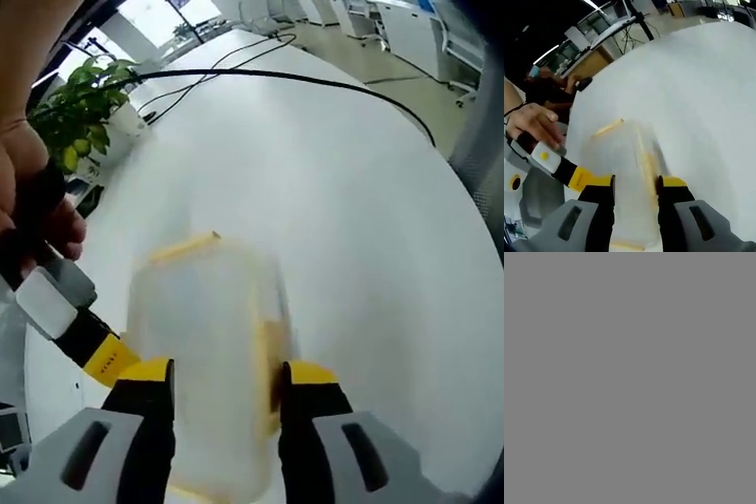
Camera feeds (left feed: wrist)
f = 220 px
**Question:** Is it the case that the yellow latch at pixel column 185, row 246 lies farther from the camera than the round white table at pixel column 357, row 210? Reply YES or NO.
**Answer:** YES

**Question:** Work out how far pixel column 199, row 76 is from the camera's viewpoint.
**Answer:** About 55.0 centimetres

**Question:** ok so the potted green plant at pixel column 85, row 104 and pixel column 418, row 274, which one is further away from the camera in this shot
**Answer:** The potted green plant at pixel column 85, row 104

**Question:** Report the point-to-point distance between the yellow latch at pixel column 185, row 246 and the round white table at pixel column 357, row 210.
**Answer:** About 18.7 centimetres

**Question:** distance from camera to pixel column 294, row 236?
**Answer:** About 19.9 centimetres

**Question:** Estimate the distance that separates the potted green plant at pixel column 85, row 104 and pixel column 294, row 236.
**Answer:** About 52.7 centimetres

